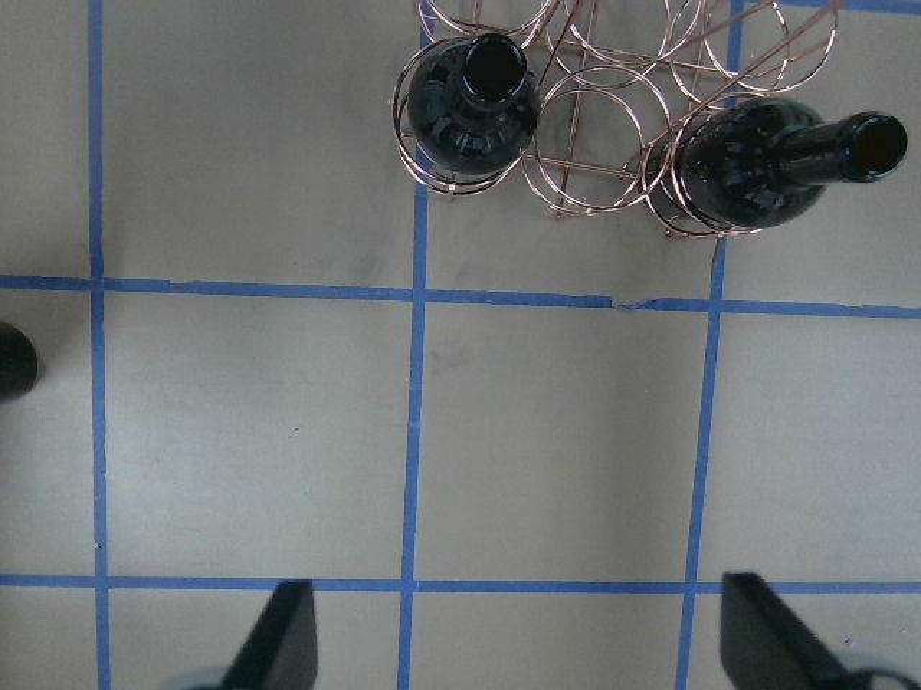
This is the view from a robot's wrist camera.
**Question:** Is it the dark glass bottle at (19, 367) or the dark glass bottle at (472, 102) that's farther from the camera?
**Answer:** The dark glass bottle at (19, 367).

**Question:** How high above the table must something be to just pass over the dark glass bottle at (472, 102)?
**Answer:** Approximately 25.9 centimeters.

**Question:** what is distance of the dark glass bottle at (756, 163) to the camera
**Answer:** Approximately 35.3 centimeters.

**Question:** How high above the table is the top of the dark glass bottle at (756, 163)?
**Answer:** Approximately 25.7 centimeters.

